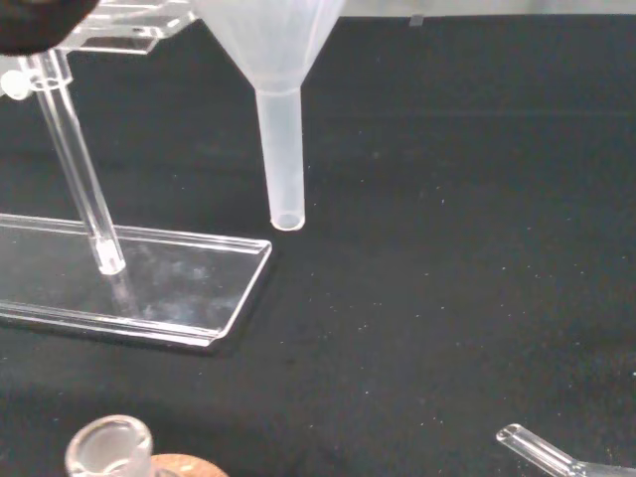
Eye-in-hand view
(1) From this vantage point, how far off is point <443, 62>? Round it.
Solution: about 28 inches
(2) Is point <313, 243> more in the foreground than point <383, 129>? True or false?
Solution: true
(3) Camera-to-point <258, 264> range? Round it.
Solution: about 16 inches
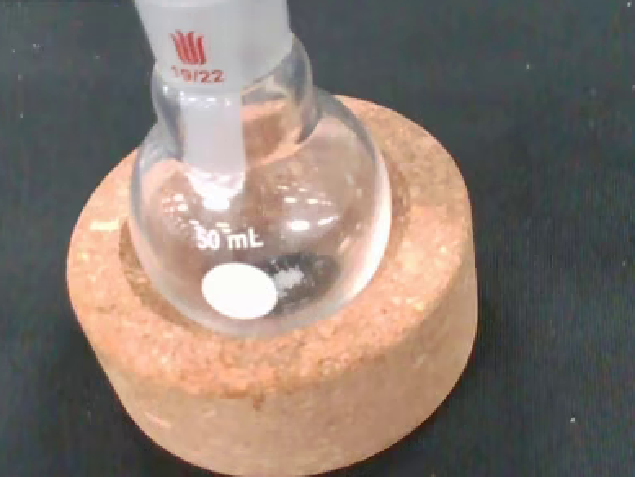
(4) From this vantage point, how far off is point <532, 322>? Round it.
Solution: about 8 inches
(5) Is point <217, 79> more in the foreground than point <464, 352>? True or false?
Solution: true
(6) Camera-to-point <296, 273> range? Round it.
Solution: about 7 inches
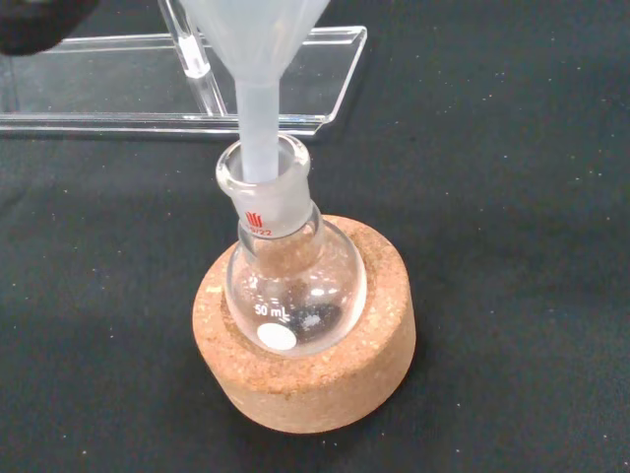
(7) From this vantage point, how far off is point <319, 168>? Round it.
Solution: about 12 inches
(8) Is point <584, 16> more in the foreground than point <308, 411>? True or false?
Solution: false
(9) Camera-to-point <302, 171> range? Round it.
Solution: about 7 inches
